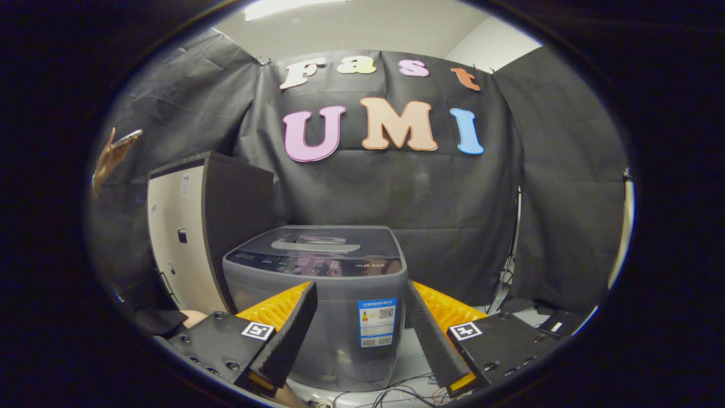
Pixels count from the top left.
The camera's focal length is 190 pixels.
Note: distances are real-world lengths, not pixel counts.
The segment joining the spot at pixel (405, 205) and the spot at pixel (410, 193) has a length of 6 cm.
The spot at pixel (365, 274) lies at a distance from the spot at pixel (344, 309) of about 7 cm.
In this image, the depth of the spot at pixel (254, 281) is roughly 23 cm.
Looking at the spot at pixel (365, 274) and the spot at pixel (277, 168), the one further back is the spot at pixel (277, 168).
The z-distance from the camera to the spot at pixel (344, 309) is 22 cm.
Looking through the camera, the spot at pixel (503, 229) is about 72 cm away.
